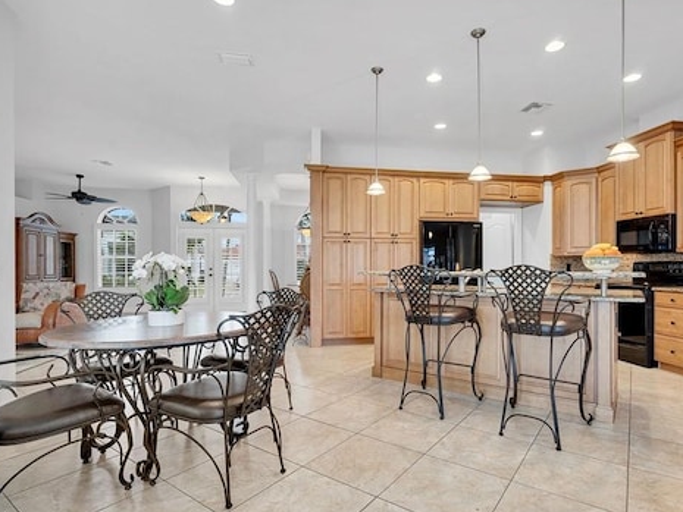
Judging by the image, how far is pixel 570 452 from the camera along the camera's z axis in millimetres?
2098

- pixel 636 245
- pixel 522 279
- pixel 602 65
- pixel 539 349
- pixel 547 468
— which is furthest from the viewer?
pixel 636 245

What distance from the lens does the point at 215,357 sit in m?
2.79

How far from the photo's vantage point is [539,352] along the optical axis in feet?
9.13

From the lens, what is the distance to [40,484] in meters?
2.07

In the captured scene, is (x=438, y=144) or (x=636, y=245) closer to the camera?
(x=636, y=245)

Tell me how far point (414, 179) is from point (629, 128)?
2.86m

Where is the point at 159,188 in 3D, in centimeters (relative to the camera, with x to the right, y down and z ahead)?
(-408, -151, 931)

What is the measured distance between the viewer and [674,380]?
3315mm

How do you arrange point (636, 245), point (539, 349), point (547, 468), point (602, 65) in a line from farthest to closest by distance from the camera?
point (636, 245)
point (602, 65)
point (539, 349)
point (547, 468)

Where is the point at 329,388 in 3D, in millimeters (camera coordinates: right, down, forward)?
(-92, 1213, 3479)

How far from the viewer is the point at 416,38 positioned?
3.16 metres

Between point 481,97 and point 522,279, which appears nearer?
point 522,279

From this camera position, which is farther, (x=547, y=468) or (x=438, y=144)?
(x=438, y=144)

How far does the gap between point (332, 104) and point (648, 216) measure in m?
3.81

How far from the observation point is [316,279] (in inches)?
208

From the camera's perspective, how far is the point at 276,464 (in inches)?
84.9

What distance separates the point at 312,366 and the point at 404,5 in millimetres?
3439

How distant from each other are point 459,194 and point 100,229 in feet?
26.3

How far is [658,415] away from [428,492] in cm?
203

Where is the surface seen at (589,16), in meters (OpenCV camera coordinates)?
(1.85, -1.77, 2.76)

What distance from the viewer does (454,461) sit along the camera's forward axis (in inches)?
81.5

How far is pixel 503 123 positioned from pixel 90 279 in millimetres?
9040
